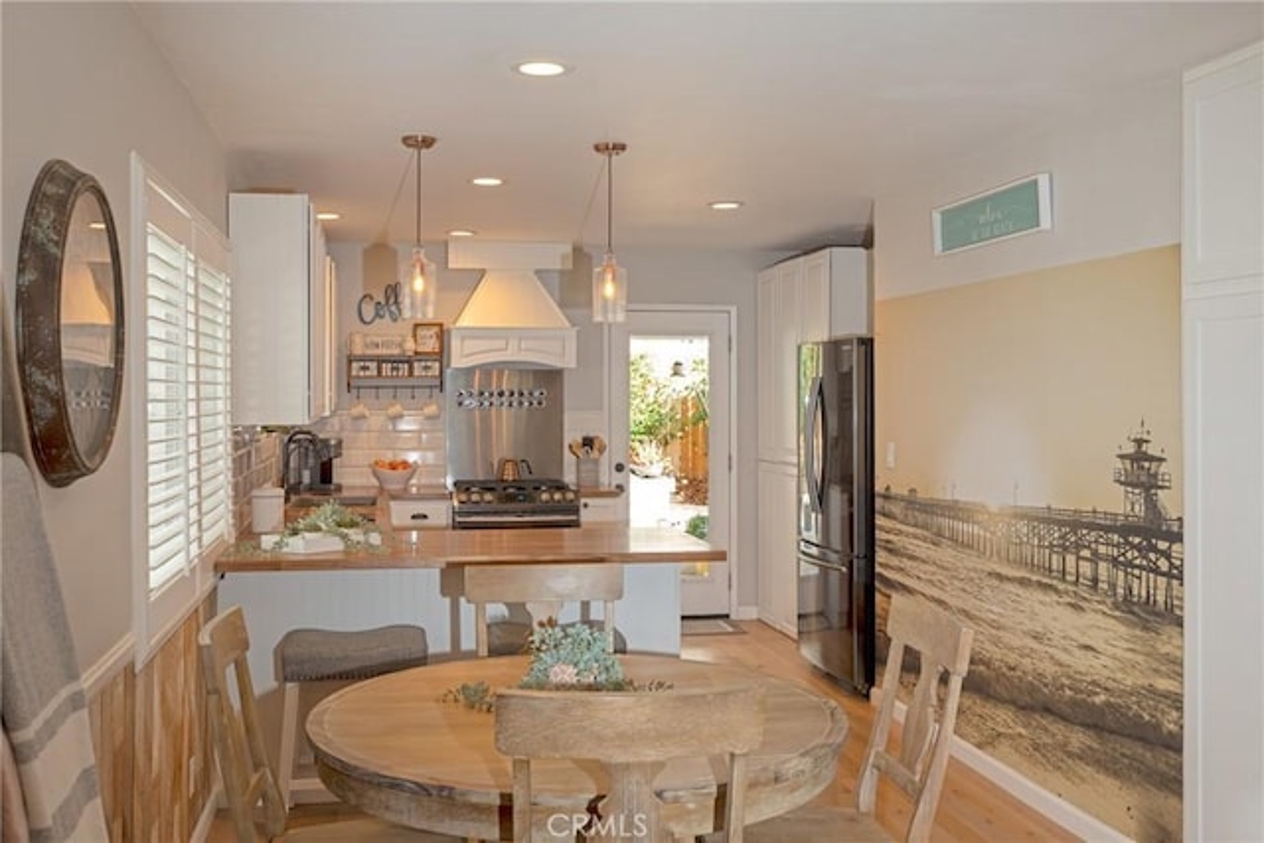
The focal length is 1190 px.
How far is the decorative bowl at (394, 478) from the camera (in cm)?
700.8
